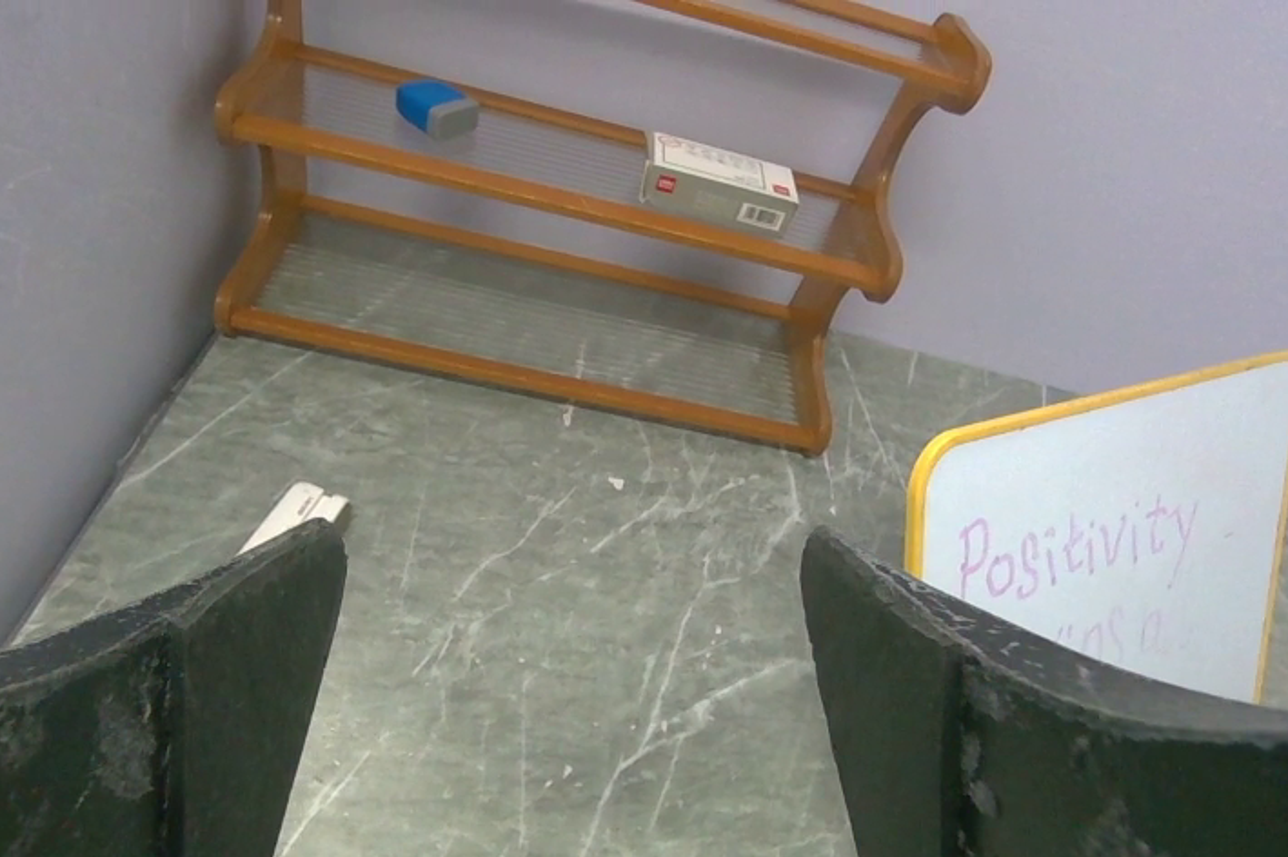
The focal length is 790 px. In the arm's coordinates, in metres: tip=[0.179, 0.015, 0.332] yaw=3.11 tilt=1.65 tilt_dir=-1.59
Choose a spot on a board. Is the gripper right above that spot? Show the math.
Board: at (1096, 503)
Spot straight below the gripper: below the image
Offset right in the image ≈ 0.290 m
Offset up in the image ≈ 0.158 m
Image right, in the arm's axes = (cos(yaw), sin(yaw)) = (cos(3.11), sin(3.11)) = (-1.000, 0.032)
Image up, in the arm's axes = (-sin(yaw), cos(yaw)) = (-0.032, -1.000)
Move = offset right * image right + offset up * image up = 0.290 * (-1.000, 0.032) + 0.158 * (-0.032, -1.000) = (-0.295, -0.149) m
Target = tip + move = (0.179, 0.015) + (-0.295, -0.149) = (-0.116, -0.134) m
Length of the move = sqrt((-0.295)^2 + (-0.149)^2) = 0.330 m
Lined up (within 0.02 m)? 0.330 >= 0.02, so no
